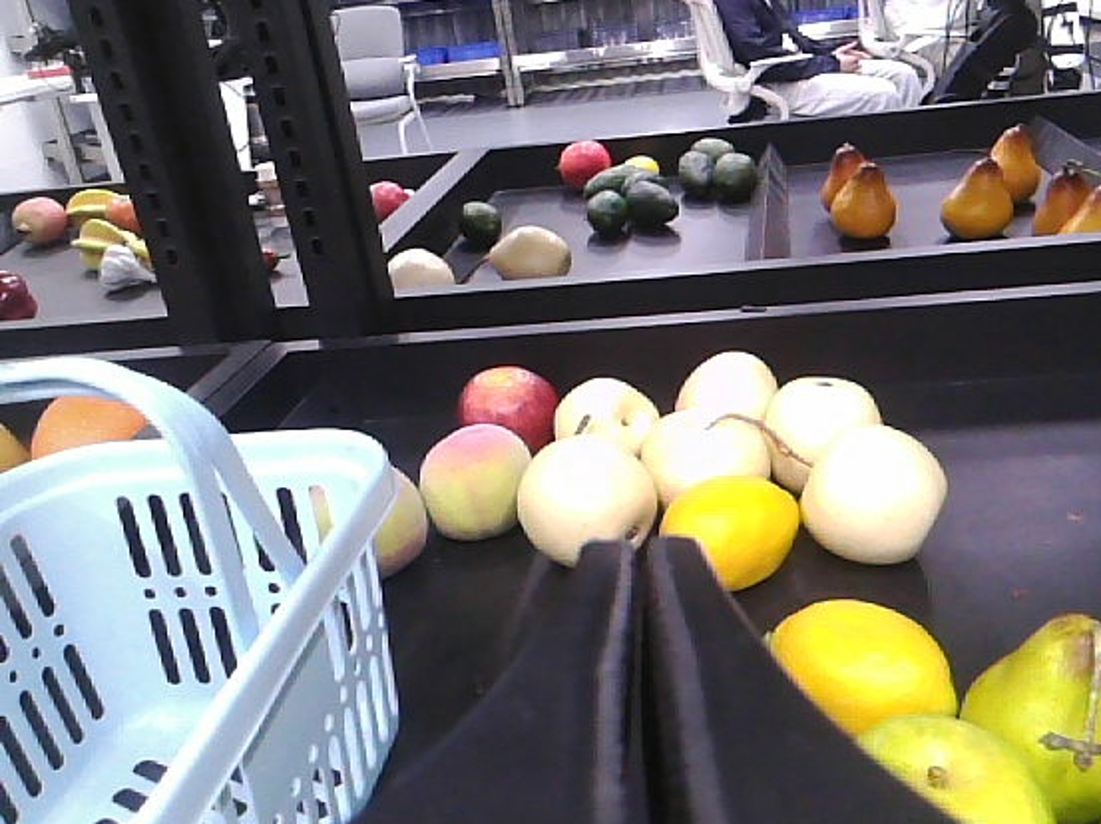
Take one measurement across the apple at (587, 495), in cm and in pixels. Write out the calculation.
Actual size ≈ 8.3 cm
Edge pixels: (517, 516), (649, 477)
Size in the image = √((649 - 517)² + (516 - 477)²) = 138 px
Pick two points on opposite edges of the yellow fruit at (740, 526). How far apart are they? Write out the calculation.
Actual size ≈ 6.6 cm
Edge pixels: (692, 486), (781, 561)
Size in the image = √((781 - 692)² + (561 - 486)²) = 116 px
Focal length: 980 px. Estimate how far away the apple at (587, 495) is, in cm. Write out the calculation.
Distance from the camera = focal length × actual size / size in the image = 980 × 8.3 / 138 = 58.9 cm
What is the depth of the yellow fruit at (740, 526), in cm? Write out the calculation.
Distance from the camera = focal length × actual size / size in the image = 980 × 6.6 / 116 = 55.8 cm
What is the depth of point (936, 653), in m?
0.440
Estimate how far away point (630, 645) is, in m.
0.093
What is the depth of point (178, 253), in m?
0.851
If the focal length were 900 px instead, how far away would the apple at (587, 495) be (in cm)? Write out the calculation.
Distance from the camera = focal length × actual size / size in the image = 900 × 8.3 / 138 = 54.1 cm
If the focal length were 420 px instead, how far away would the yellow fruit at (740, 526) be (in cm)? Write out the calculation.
Distance from the camera = focal length × actual size / size in the image = 420 × 6.6 / 116 = 23.9 cm
